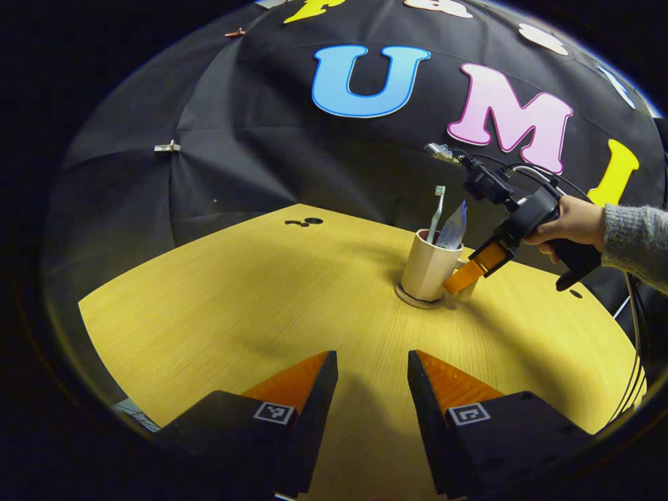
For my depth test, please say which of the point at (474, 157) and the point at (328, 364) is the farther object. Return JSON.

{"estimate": "point at (474, 157)"}

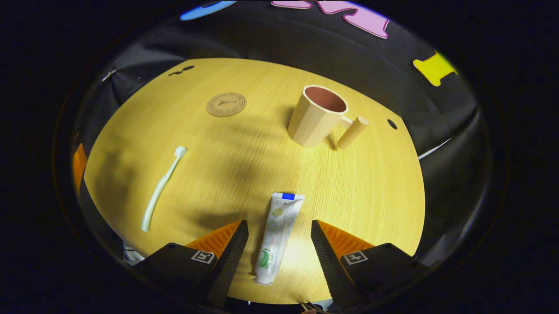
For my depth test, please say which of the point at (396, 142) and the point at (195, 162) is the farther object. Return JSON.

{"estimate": "point at (396, 142)"}

